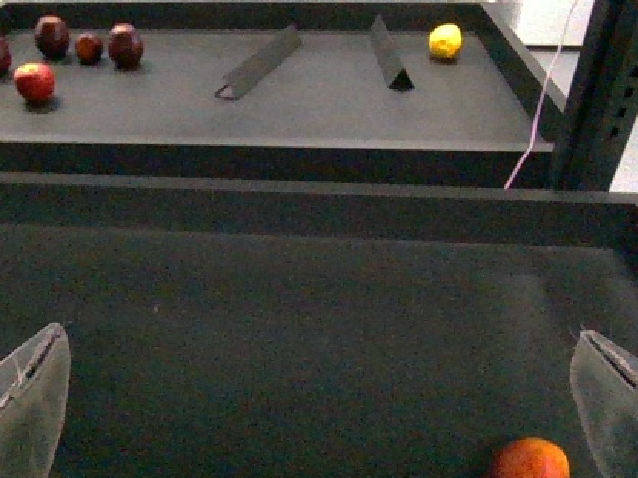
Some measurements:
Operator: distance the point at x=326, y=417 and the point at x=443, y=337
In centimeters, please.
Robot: ~16.7 cm
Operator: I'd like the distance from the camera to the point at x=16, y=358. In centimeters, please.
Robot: ~8.5 cm
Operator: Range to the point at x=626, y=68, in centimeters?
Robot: ~71.3 cm
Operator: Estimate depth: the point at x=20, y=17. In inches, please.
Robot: ~53.9 in
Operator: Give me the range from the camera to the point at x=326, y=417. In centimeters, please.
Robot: ~58.4 cm
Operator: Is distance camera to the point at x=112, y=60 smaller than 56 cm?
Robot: no
